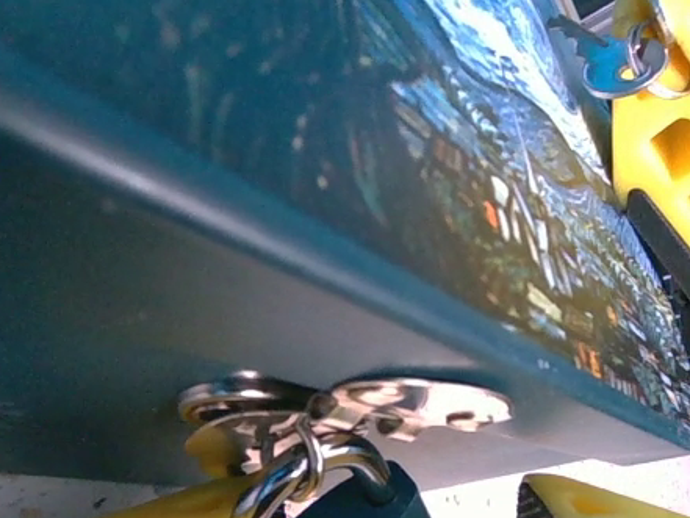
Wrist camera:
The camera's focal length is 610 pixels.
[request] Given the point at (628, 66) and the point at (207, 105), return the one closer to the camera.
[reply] the point at (207, 105)
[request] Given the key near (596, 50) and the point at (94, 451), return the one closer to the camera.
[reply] the point at (94, 451)
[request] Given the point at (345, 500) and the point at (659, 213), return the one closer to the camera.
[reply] the point at (345, 500)
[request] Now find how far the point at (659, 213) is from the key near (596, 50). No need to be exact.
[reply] approx. 3 cm
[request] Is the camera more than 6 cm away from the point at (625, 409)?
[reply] yep
